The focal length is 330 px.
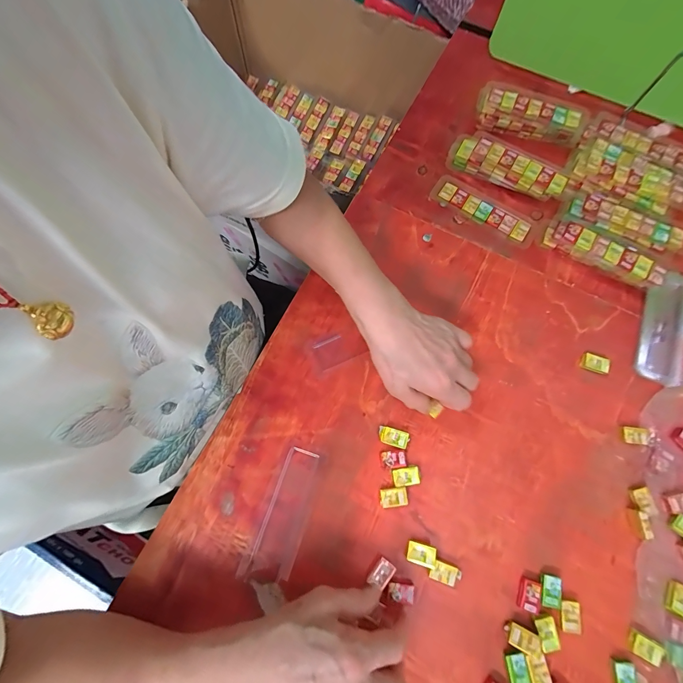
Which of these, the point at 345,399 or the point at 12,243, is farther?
the point at 345,399

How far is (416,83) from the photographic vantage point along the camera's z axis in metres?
0.699

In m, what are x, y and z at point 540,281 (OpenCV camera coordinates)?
(0.244, -0.074, 0.411)

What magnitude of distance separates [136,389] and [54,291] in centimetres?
10.0

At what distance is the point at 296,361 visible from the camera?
37.1cm

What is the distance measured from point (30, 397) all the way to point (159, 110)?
16.9 centimetres

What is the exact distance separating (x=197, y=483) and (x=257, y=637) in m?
0.145

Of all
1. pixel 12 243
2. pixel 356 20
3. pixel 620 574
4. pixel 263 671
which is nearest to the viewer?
pixel 12 243

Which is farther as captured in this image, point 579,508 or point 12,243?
point 579,508

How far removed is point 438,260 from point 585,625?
1.288 feet

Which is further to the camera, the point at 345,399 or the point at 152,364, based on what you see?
the point at 345,399

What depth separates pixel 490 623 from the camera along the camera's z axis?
1.011ft

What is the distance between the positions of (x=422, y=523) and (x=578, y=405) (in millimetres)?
214

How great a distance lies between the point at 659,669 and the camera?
299 millimetres

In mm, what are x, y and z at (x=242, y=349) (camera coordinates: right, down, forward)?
(-99, 8, 333)

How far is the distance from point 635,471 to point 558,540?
4.45 inches

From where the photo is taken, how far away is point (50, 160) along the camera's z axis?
0.489 ft

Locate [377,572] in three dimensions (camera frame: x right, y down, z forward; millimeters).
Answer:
(34, 216, 312)

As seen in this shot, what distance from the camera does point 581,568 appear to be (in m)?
0.321

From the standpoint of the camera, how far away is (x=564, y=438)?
357 millimetres

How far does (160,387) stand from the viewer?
258 mm

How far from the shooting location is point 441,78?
50.0cm

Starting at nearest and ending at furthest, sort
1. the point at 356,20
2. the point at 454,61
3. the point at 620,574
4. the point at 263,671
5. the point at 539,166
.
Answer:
1. the point at 263,671
2. the point at 620,574
3. the point at 539,166
4. the point at 454,61
5. the point at 356,20
